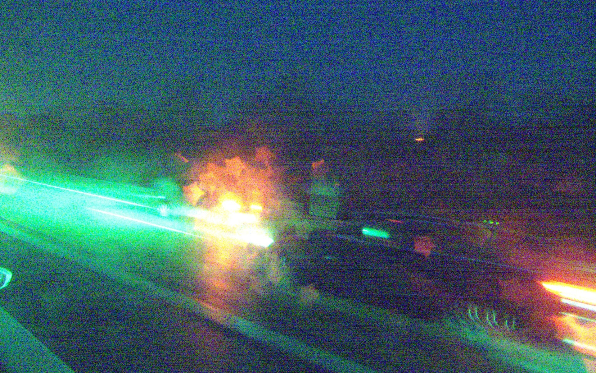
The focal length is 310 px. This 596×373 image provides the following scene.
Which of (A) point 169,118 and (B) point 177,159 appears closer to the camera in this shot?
(A) point 169,118

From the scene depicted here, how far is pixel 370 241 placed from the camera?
4285 millimetres

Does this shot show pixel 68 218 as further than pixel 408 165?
No

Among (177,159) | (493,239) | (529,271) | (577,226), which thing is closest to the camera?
(529,271)

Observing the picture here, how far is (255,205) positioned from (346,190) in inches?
419

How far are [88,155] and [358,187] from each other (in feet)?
104

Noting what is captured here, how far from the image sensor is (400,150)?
21.3 meters

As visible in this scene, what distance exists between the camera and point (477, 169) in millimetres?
17332

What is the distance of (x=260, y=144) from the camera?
76.2ft

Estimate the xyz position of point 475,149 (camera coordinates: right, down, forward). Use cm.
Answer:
(996, -244, 1735)

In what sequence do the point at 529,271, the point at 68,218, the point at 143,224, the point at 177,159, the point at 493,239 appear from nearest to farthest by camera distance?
the point at 529,271 → the point at 493,239 → the point at 68,218 → the point at 143,224 → the point at 177,159

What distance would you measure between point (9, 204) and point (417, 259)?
12077mm

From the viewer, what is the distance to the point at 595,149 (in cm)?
1542

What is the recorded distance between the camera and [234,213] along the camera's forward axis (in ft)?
34.6

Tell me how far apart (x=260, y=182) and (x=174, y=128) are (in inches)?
395

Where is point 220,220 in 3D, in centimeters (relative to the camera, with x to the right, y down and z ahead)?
(-275, 87, 1075)

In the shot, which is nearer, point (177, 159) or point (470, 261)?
point (470, 261)

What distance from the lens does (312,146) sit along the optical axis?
23898 mm

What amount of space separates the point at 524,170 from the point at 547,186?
2.63 m

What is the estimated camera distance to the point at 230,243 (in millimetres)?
8473

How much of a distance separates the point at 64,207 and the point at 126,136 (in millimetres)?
25310

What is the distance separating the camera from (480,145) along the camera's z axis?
18.3 metres

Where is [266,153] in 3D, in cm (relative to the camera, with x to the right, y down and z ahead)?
(-282, -339, 2637)
